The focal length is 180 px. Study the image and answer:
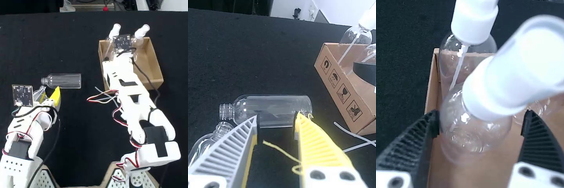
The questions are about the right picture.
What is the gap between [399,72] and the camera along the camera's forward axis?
0.709 ft

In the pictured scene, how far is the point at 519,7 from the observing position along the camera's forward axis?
290 millimetres

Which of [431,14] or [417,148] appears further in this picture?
[431,14]

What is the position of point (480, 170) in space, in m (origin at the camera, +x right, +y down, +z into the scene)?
(0.009, 0.070, 0.166)

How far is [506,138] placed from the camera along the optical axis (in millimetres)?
183

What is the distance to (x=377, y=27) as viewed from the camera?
0.818 ft

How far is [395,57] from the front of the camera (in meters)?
0.23

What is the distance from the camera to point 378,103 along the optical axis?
194 millimetres

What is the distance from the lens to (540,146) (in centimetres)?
9.4

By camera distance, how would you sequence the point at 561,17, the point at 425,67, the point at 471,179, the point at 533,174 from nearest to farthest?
the point at 533,174 < the point at 471,179 < the point at 425,67 < the point at 561,17

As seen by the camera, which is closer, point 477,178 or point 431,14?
point 477,178

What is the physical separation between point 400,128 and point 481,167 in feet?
0.30

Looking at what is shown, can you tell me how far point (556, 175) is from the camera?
0.08 metres

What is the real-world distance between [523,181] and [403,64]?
0.20m

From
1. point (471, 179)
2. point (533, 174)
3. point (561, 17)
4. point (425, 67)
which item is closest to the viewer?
point (533, 174)

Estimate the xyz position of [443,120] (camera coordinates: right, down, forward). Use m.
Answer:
(-0.016, 0.016, 0.109)

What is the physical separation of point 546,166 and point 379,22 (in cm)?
27.7

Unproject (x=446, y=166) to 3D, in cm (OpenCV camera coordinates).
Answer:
(-2.1, 6.7, 16.5)

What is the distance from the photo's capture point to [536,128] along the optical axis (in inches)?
4.22

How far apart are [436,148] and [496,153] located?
5.9 cm

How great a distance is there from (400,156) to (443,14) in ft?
0.79

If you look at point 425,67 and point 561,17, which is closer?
point 425,67

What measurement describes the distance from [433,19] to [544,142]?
0.24 meters
